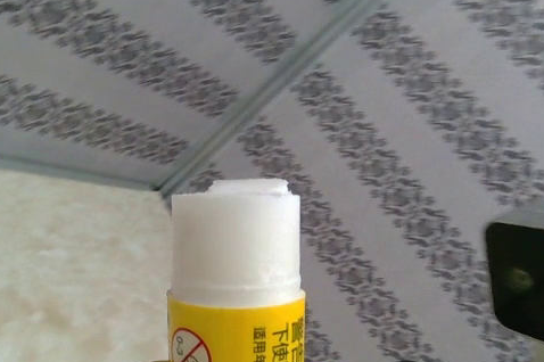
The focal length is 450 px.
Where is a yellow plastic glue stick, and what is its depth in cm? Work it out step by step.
Position in the image: (235, 293)
Edges: (170, 338), (303, 338)
Span in the image = 303 − 170 = 133 px
Actual span ≈ 2.3 cm
Depth = focal length × actual span ÷ span in the image = 450 × 2.3 ÷ 133 = 7.8 cm
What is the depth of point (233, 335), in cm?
7.2
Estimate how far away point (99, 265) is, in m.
0.603
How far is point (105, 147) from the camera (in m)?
0.733
